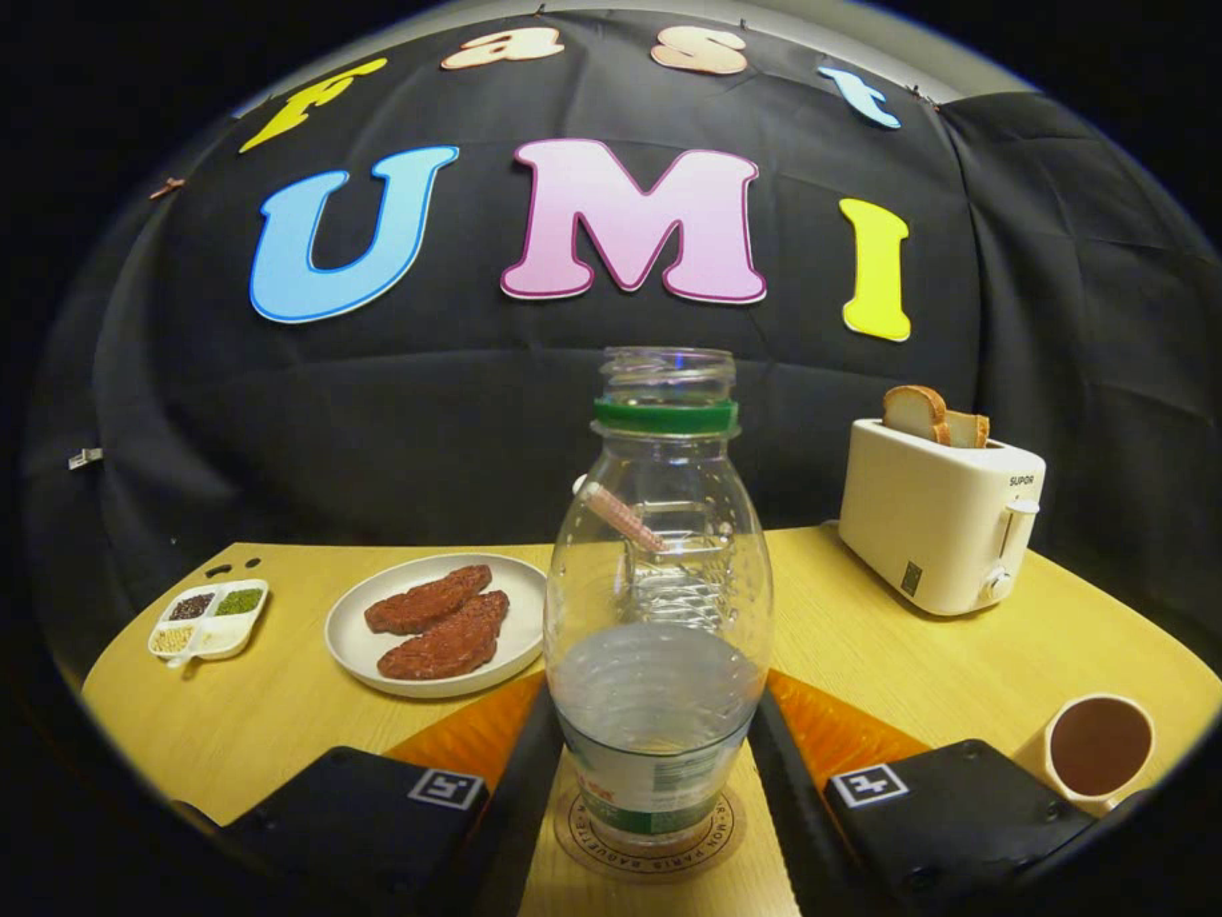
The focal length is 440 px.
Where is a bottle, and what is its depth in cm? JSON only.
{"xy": [659, 558], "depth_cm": 8.6}
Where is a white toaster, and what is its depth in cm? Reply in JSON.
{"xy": [938, 502], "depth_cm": 29.5}
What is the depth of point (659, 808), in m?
0.102
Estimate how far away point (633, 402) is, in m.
0.082
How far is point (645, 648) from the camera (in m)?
0.088
